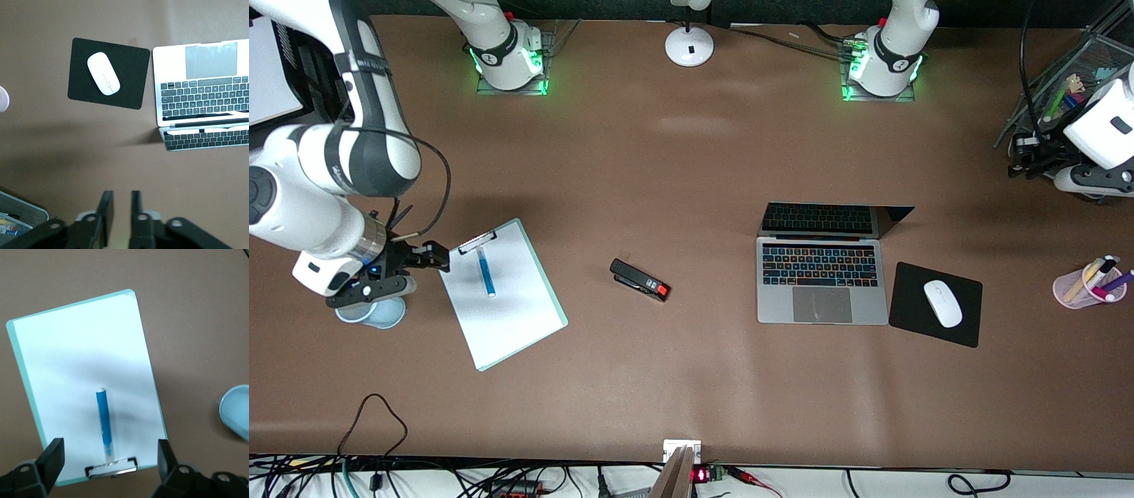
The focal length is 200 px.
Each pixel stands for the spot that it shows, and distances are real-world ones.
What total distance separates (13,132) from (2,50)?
22.7 centimetres

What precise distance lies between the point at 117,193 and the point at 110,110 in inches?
10.11

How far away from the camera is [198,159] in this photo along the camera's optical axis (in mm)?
578

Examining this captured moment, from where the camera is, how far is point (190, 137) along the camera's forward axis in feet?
1.400

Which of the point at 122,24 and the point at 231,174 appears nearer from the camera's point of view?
the point at 122,24

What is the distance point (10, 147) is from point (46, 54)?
0.963 ft

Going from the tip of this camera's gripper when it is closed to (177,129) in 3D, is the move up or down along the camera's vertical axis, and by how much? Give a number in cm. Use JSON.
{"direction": "up", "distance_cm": 5.1}

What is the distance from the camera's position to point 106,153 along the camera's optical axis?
1.944 feet

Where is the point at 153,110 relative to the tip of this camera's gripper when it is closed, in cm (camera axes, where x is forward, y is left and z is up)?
(39.3, -8.2, 10.4)

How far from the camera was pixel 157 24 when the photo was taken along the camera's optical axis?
1.679 feet

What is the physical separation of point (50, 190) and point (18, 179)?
0.333 ft

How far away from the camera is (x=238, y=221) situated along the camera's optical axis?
0.611 m

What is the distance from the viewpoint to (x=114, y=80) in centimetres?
52.9

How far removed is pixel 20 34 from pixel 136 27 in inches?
12.06

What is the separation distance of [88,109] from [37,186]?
0.293 m

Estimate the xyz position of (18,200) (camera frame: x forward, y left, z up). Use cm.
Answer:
(60.0, 30.9, -22.2)

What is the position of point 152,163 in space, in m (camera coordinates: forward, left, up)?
(0.589, -0.084, -0.114)

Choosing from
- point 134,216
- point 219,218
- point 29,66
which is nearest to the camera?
point 134,216

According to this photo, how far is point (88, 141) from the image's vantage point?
23.20 inches

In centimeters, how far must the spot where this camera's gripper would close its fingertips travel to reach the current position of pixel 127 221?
53.1

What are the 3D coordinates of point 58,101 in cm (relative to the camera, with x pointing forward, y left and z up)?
(57.0, 18.4, 6.4)

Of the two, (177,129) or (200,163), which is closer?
(177,129)

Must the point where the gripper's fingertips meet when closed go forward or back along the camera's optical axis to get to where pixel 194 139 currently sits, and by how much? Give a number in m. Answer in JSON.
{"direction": "forward", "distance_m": 0.243}

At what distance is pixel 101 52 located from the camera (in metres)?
0.525

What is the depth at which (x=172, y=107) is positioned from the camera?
0.547 m

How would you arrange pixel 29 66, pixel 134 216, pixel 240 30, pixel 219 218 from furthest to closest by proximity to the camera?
1. pixel 219 218
2. pixel 29 66
3. pixel 240 30
4. pixel 134 216

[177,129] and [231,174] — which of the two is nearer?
[177,129]
